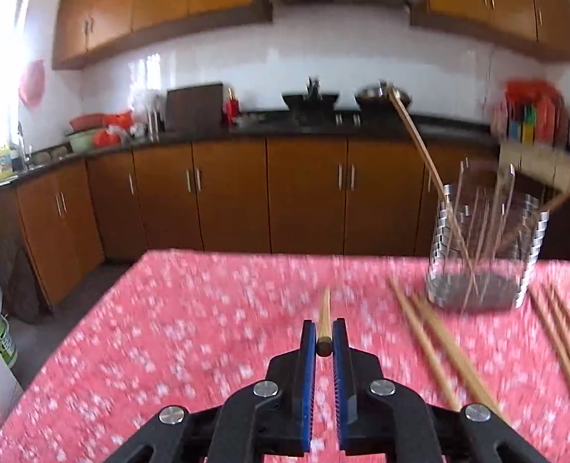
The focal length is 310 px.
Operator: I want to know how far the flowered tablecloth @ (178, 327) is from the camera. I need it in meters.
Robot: 0.307
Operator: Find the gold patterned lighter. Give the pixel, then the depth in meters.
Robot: Not in the image.
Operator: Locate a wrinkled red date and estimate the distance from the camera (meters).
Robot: No wrinkled red date in view.
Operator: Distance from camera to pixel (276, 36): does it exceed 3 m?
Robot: Nope.
